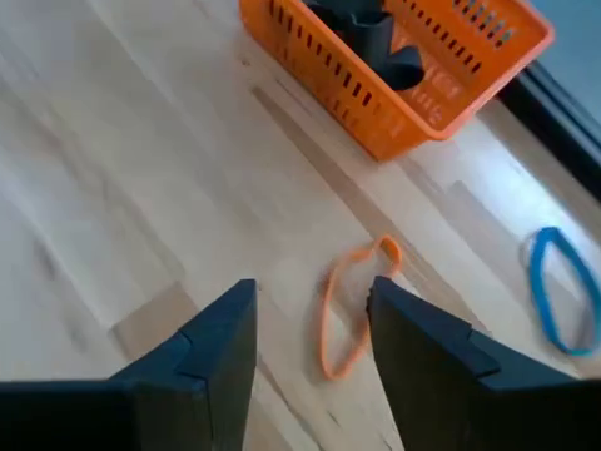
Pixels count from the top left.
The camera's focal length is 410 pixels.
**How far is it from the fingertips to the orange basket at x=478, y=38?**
about 21.5 centimeters

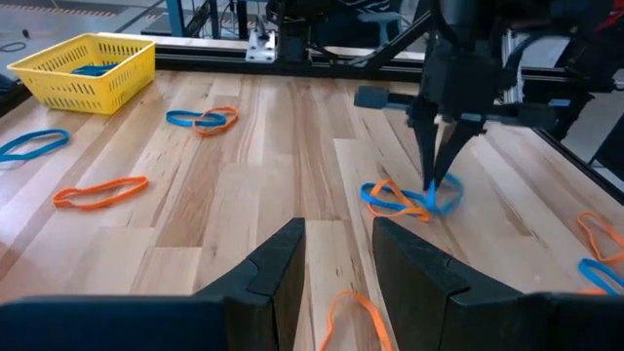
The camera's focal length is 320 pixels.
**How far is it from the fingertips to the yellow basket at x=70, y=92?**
about 42.8 centimeters

